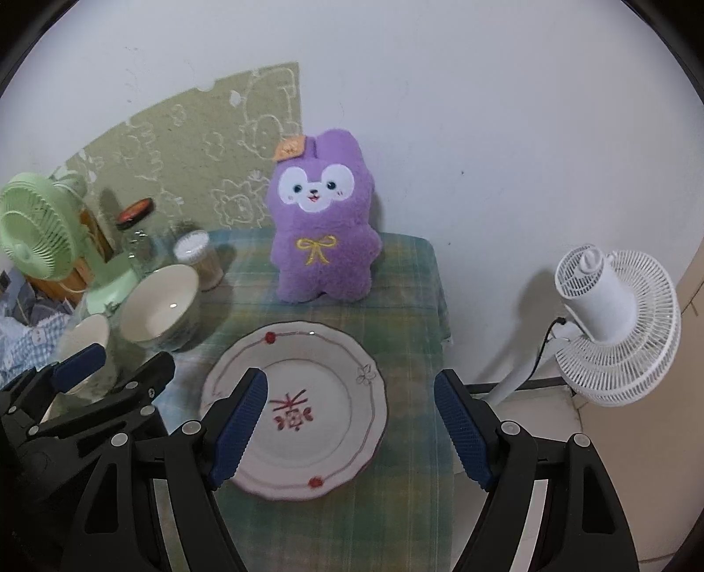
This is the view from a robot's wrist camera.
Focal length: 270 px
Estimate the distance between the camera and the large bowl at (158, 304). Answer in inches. 11.8 in
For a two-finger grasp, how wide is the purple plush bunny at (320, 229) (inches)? 4.6 in
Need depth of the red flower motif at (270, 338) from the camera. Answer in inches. 10.7 in
